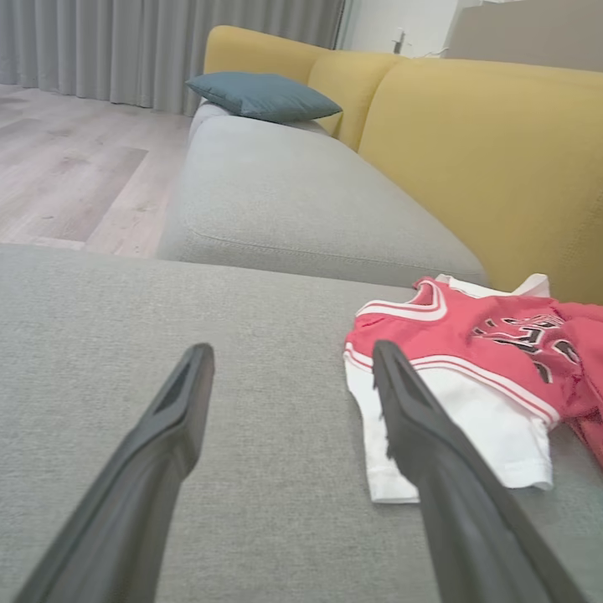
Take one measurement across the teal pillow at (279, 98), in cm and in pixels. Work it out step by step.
Physical span: about 63.5 cm
Opposite edges: (188, 85), (340, 107)
Span in pixels = sqrt((340 - 188)^2 + (107 - 85)^2) = 154 px
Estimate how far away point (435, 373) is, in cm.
28.7
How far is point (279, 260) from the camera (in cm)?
60.7
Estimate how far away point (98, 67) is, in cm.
306.9
